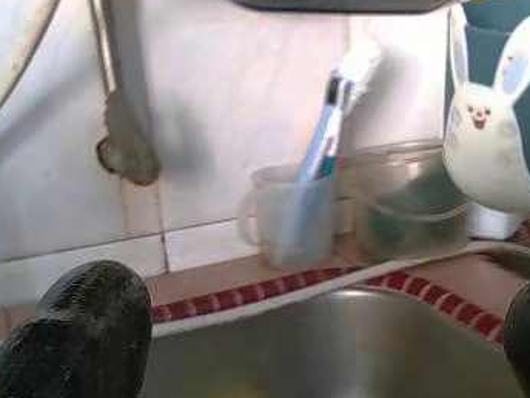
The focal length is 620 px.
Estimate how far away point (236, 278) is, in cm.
53.2
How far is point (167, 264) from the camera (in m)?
0.544
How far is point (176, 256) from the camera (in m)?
0.546
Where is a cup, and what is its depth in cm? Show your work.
Position in the image: (290, 212)
Edge pixels: (285, 165), (285, 269)
Size in pixels = 269 − 165 = 104 px
Actual size ≈ 9.0 cm
Distance = focal length × actual size / size in pixels = 620 × 9.0 / 104 = 53.7 cm
